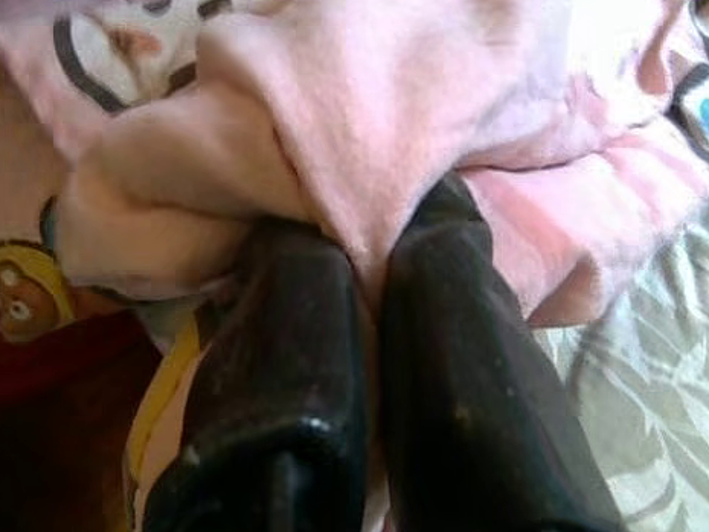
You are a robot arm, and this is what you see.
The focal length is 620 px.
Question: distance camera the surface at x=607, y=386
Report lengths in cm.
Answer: 34.0 cm

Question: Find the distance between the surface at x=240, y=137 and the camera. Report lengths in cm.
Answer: 7.5 cm

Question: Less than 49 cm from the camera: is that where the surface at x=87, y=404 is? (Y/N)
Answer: N

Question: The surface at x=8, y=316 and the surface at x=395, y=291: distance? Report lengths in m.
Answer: 0.350 m

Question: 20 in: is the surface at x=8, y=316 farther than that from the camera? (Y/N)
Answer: N

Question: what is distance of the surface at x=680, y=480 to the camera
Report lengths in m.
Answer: 0.319 m

